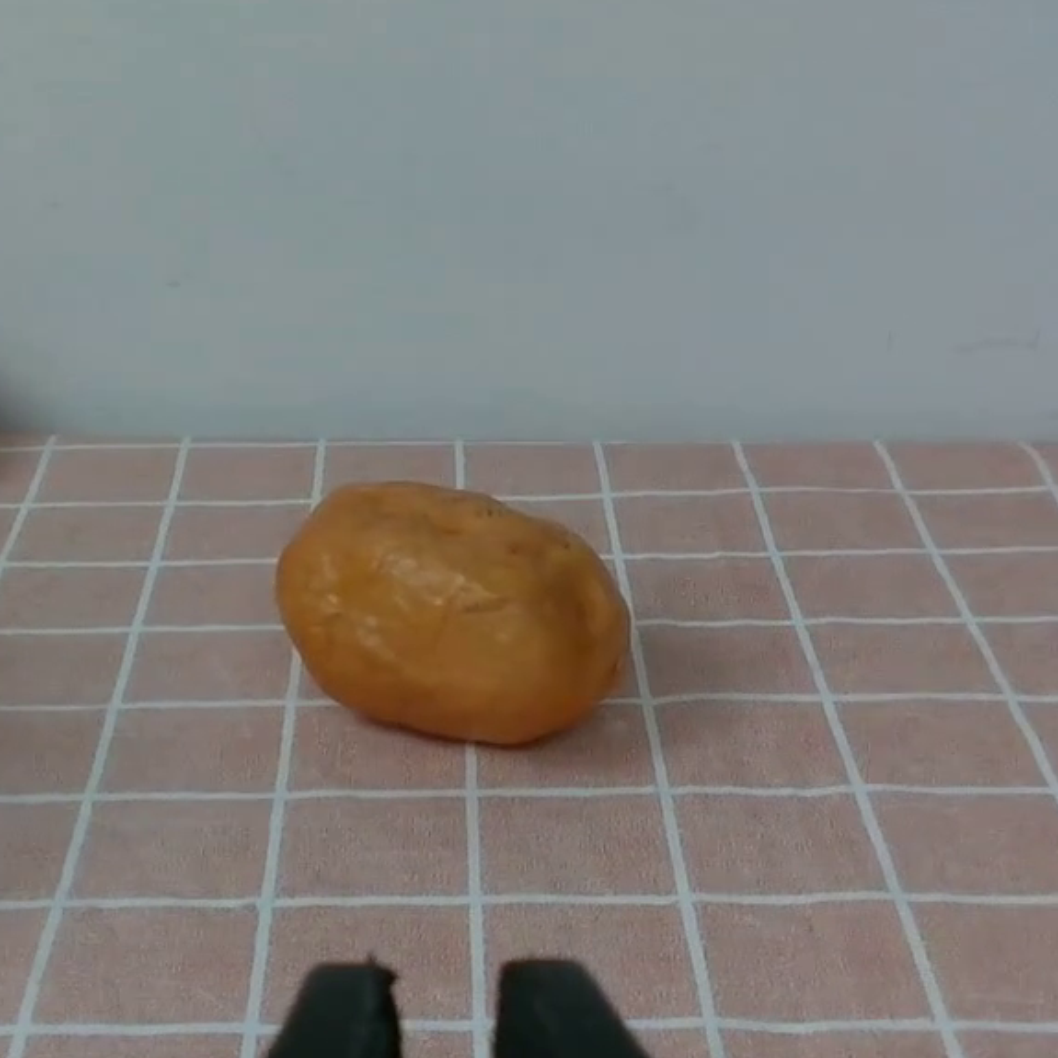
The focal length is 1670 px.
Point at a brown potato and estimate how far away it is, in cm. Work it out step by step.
Pixel: (451, 606)
Edges: (276, 568), (625, 658)
Apparent span = sqrt((625 - 276)^2 + (658 - 568)^2) = 360 px
True span: about 8.4 cm
Distance from the camera = focal length * true span / apparent span = 1670 * 8.4 / 360 = 39.0 cm
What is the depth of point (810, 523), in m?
0.50
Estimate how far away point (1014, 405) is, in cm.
53.7
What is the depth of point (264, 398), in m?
0.55
